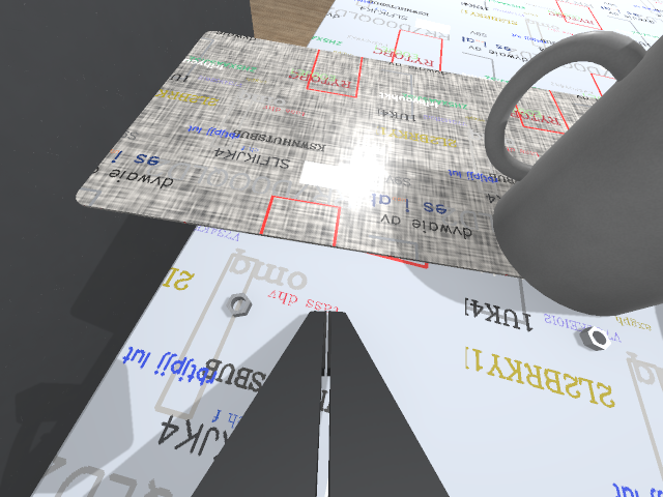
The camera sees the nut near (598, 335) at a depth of 5.3 inches.
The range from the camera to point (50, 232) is 13.8 inches.
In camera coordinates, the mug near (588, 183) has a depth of 4.2 inches.
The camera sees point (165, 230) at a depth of 22.5 inches.
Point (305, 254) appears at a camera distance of 5.7 inches.
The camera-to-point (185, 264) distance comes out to 5.3 inches.
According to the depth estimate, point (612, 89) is 4.2 inches from the camera.
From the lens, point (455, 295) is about 5.5 inches away.
